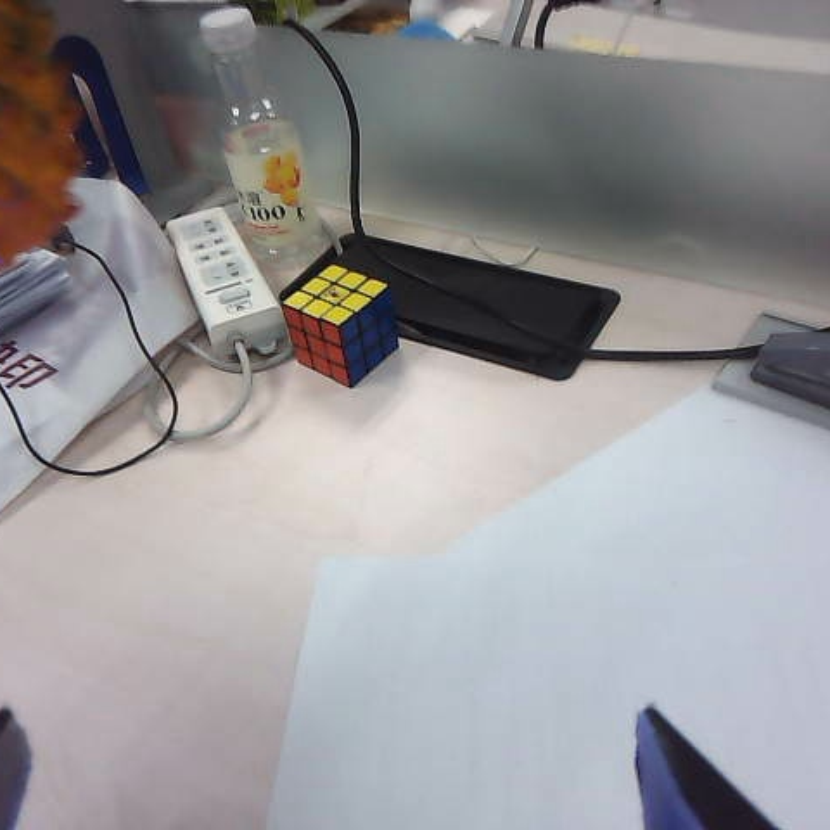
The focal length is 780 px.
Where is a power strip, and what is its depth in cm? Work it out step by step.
Pixel: (230, 293)
Edge pixels: (192, 297), (261, 272)
Size in the image = √((261 − 192)² + (297 − 272)²) = 73 px
Real size ≈ 5.7 cm
Depth = focal length × real size ÷ size in the image = 780 × 5.7 ÷ 73 = 60.9 cm
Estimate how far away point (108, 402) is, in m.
0.568
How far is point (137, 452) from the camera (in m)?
0.558
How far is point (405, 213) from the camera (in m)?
0.737
